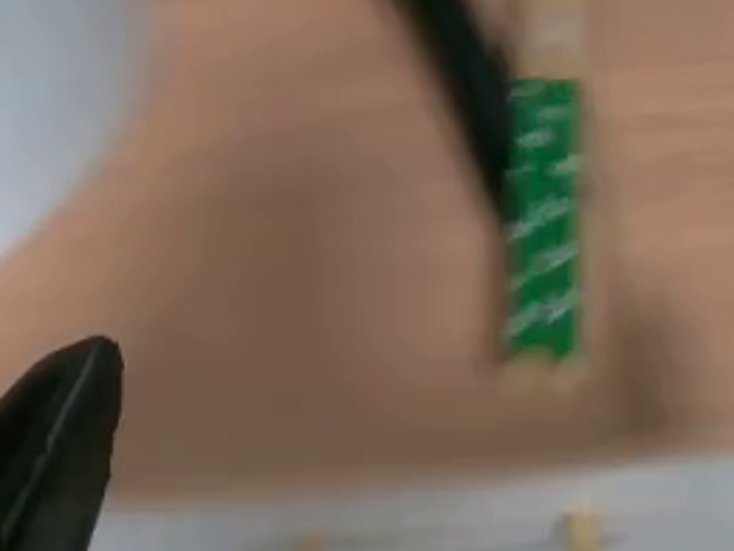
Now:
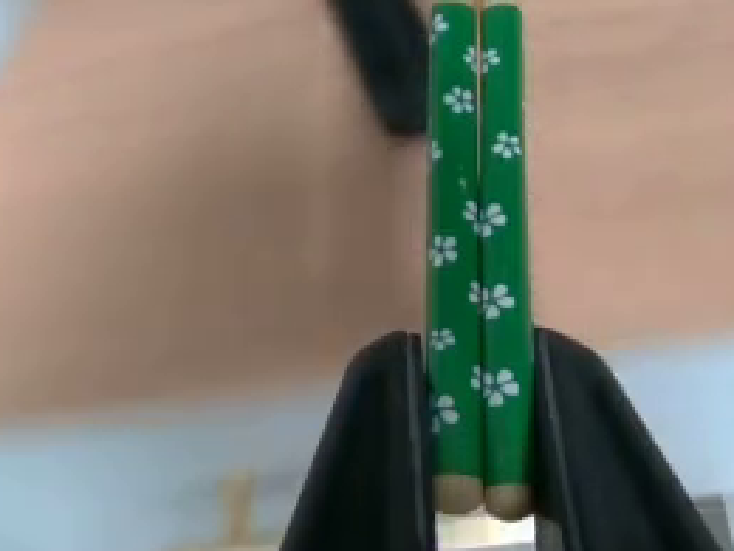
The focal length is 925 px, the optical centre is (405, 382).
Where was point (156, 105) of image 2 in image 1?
[263, 187]
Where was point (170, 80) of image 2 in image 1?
[277, 162]
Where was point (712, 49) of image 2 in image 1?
out of view
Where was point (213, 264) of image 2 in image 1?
[320, 354]
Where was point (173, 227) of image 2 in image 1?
[280, 314]
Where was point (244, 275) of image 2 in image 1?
[351, 367]
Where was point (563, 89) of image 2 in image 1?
[671, 188]
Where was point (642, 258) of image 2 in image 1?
out of view
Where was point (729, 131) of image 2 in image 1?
out of view
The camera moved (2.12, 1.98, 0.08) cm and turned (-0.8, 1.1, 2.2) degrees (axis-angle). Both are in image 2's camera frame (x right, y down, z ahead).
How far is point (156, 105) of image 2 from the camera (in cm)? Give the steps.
Match in image 1: (263, 187)
Lens distortion: small
Without the rotation = (263, 187) rotated by (0.8, -1.1, -2.2) degrees = (237, 179)
Parallax in x = 237 − 156 = 81 px
Pixels from centre = 237 − 405 = -168 px
Depth = (focal length × move right − pixels from centre × move ahead) ÷ parallax = (925 × 2.12 − (-168) × 0.08) ÷ 81 = (1961 − (-13.44)) ÷ 81 = 1974.44 ÷ 81 = 24.4 cm
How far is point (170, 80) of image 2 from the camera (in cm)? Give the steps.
Match in image 1: (277, 162)
Lens distortion: small
Without the rotation = (277, 162) rotated by (0.8, -1.1, -2.2) degrees = (250, 153)
Parallax in x = 250 − 170 = 80 px
Pixels from centre = 250 − 405 = -155 px
Depth = (focal length × move right − pixels from centre × move ahead) ÷ parallax = (925 × 2.12 − (-155) × 0.08) ÷ 80 = (1961 − (-12.4)) ÷ 80 = 1973.4 ÷ 80 = 24.7 cm
